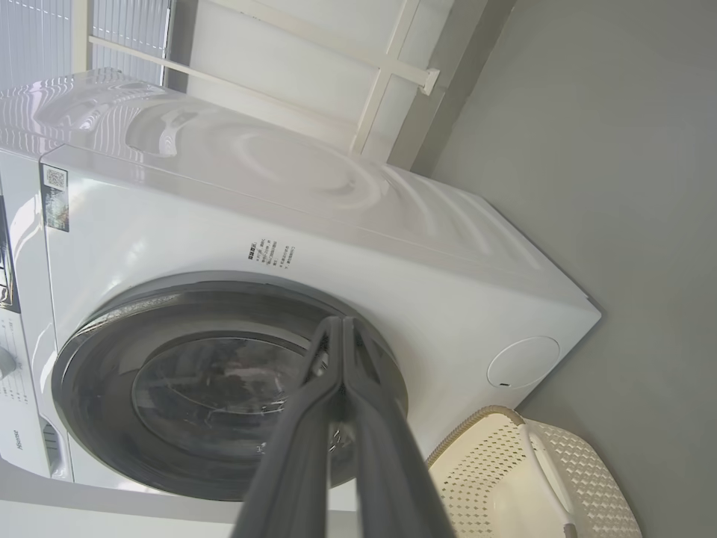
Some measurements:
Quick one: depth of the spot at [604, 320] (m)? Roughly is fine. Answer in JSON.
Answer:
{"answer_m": 0.52}
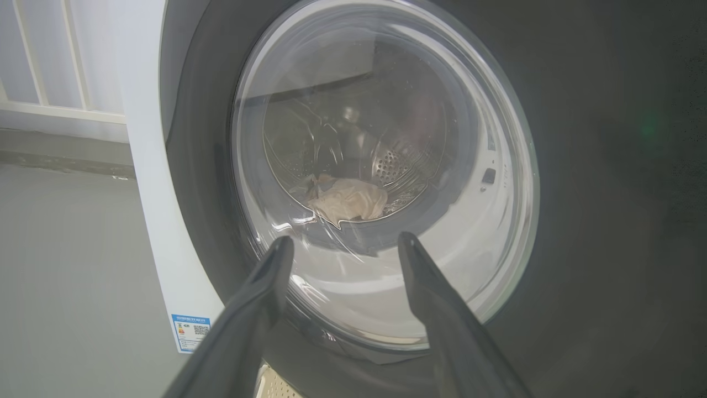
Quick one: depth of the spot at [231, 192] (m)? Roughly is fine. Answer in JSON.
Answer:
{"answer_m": 0.34}
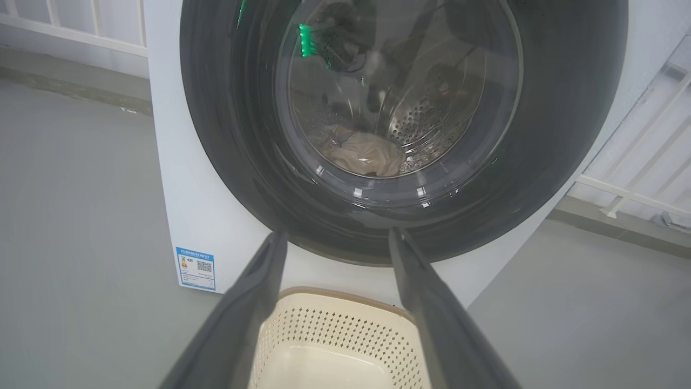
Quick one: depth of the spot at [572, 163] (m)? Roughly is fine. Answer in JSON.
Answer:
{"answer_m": 0.31}
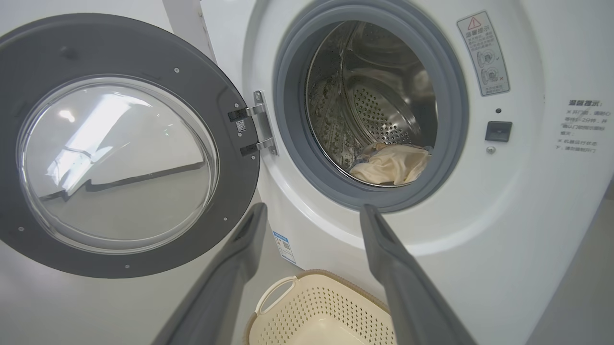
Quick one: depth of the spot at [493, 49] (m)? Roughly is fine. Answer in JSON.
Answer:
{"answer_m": 0.21}
